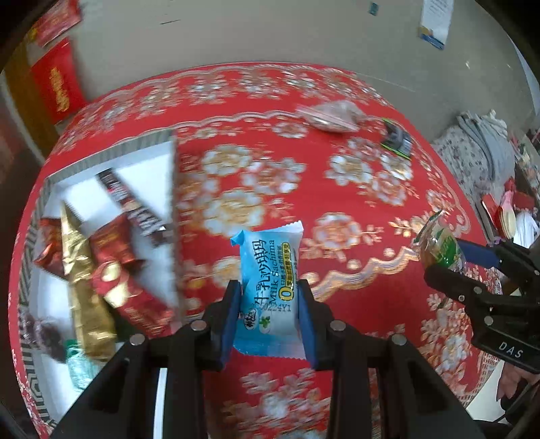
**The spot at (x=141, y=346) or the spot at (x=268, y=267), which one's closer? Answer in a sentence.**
Comparing the spot at (x=268, y=267) with the spot at (x=141, y=346), the nearer to the camera is the spot at (x=141, y=346).

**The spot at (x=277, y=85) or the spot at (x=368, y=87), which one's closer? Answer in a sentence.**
Comparing the spot at (x=368, y=87) with the spot at (x=277, y=85), the nearer to the camera is the spot at (x=277, y=85).

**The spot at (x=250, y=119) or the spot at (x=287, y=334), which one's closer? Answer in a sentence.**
Comparing the spot at (x=287, y=334) with the spot at (x=250, y=119), the nearer to the camera is the spot at (x=287, y=334).

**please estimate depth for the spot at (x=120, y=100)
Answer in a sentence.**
In this image, the depth of the spot at (x=120, y=100) is roughly 31.5 cm.

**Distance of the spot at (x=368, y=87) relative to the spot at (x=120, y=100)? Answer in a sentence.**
The vector from the spot at (x=120, y=100) to the spot at (x=368, y=87) has a length of 63.6 cm.

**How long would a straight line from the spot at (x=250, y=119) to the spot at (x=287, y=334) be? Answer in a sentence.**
From the spot at (x=250, y=119) to the spot at (x=287, y=334) it is 28.8 cm.

